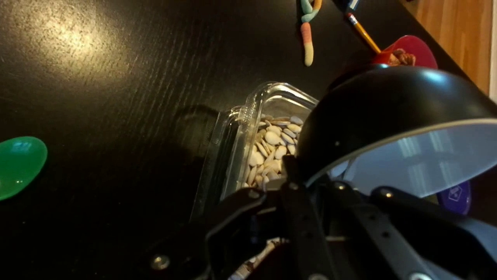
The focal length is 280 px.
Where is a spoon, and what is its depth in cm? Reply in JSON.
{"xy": [23, 150], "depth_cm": 20.5}
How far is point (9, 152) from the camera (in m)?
0.20
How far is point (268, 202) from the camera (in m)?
0.12
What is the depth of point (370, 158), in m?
0.20
